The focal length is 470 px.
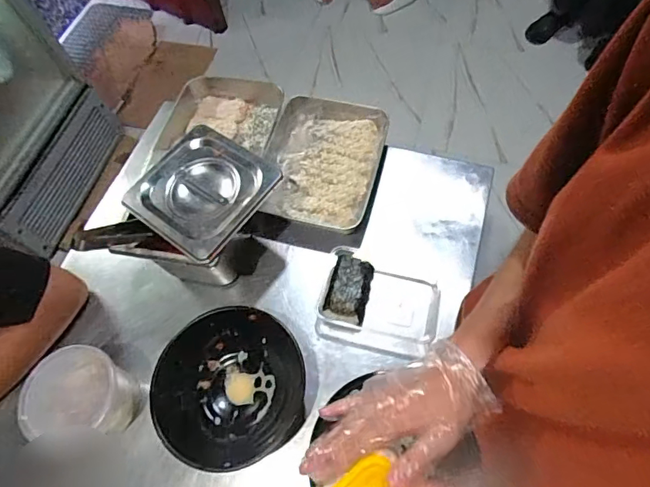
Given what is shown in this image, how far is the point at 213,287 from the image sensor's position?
75.3 cm

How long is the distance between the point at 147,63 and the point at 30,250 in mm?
896

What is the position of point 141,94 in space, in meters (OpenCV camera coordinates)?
(-0.790, -0.646, 2.011)

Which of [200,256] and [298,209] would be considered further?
[298,209]

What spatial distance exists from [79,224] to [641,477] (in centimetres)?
171.1

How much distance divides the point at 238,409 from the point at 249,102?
0.55m

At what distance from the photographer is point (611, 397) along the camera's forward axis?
0.32m

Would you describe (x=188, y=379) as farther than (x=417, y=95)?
No

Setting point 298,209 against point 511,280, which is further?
point 298,209

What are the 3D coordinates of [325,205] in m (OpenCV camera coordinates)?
(0.002, -0.064, 0.773)

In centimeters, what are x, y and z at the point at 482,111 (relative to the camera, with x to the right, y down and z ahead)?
(68.7, -58.2, 200.3)

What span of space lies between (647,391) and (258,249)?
576mm

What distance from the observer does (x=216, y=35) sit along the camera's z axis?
2131mm

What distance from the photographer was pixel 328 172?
31.53 inches

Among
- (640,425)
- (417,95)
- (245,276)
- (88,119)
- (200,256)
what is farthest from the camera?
(417,95)

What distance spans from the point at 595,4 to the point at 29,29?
2.23 meters

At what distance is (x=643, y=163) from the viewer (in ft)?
0.90

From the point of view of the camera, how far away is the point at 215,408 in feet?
2.15

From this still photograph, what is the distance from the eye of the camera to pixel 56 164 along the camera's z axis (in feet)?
5.12

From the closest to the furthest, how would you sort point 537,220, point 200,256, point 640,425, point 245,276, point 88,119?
point 640,425 → point 537,220 → point 200,256 → point 245,276 → point 88,119

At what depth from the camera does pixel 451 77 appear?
78.92 inches

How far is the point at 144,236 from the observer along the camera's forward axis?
627 millimetres

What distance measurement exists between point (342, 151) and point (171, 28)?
1.73 metres
